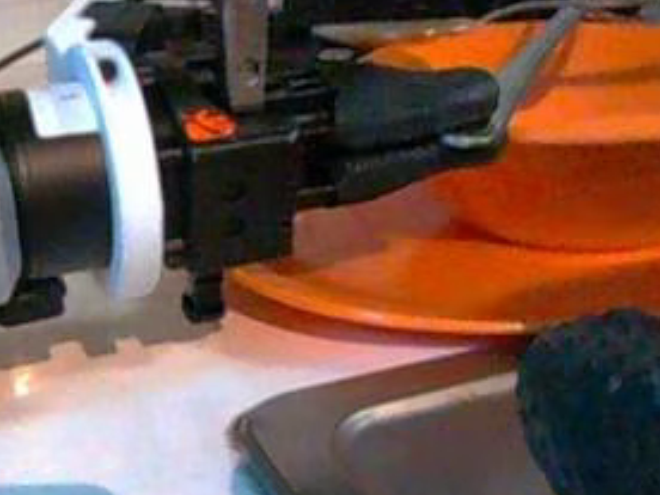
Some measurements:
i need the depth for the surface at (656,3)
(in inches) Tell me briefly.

The surface at (656,3) has a depth from the camera of 28 inches.

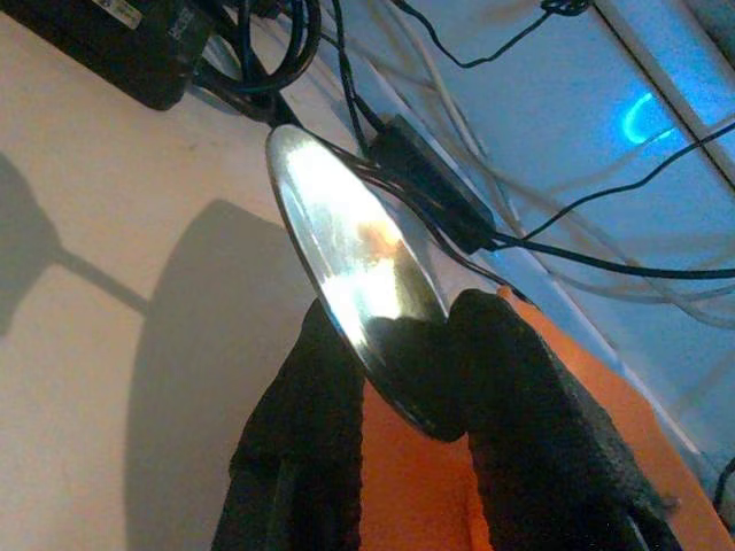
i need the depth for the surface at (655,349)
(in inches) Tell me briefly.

The surface at (655,349) has a depth from the camera of 18 inches.

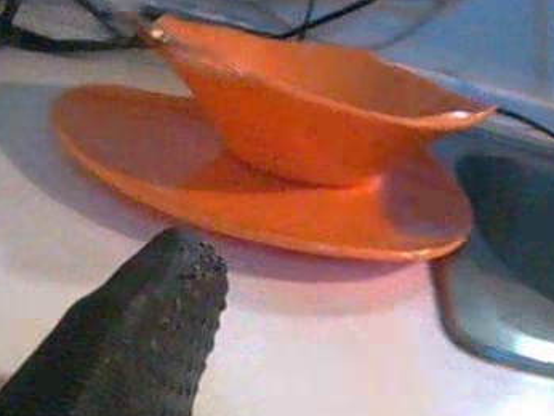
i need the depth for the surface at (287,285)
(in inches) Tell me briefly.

The surface at (287,285) has a depth from the camera of 11 inches.

